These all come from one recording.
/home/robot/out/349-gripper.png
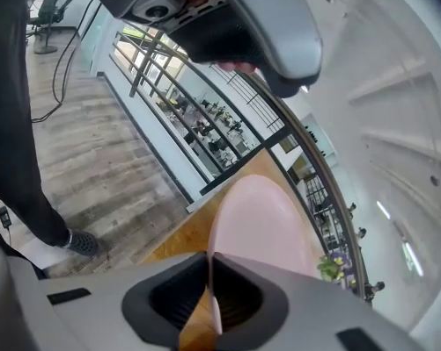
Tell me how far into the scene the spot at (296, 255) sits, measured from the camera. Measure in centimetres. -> 17.0 centimeters
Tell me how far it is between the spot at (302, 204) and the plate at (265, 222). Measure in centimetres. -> 74.2 centimeters
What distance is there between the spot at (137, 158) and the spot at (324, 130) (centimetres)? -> 619.1 centimeters
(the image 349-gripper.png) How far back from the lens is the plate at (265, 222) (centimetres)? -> 17.7 centimeters
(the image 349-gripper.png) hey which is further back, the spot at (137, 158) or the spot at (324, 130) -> the spot at (324, 130)
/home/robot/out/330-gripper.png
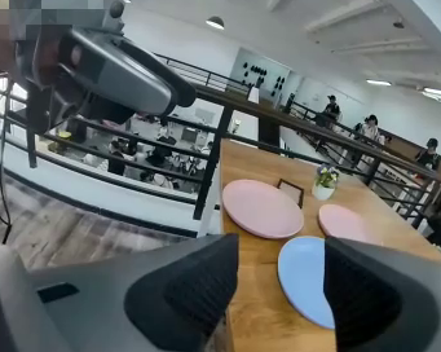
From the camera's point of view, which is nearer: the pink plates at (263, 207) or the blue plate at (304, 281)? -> the blue plate
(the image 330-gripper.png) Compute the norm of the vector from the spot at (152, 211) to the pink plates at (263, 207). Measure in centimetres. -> 102.1 centimeters
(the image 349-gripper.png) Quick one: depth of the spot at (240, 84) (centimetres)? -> 526.0 centimeters
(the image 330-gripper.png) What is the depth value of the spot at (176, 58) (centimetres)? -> 525.2 centimeters
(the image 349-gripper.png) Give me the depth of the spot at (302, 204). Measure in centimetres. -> 75.5 centimeters
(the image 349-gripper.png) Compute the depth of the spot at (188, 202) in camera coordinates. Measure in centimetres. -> 110.5 centimeters
